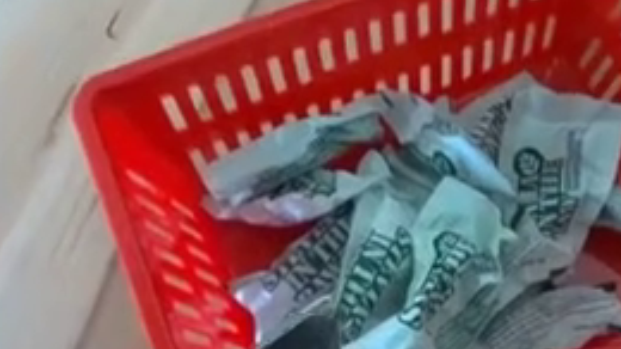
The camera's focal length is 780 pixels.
Distance from the red basket at (209, 137) to the surface at (6, 199)? Roughly is fine.
Answer:
3 in
I need to know which is nearer the camera, the surface at (285, 297) or the surface at (8, 159).
Answer:
the surface at (285, 297)
So how far is the surface at (99, 77) from the surface at (492, 6)? Roughly is fine.
Answer:
4 in
How far does the camera sit from the red basket at (209, 137)? Roughly is fine.
Answer:
9 in
From where this photo was taken, how far away is the surface at (99, 77)? Roughly is fine.
Answer:
7 in
Give me the depth of the surface at (268, 147). Roughly is fine.
Answer:
8 in
I'd like the distance from the camera to the surface at (6, 199). Roughly is fine.
Answer:
10 in
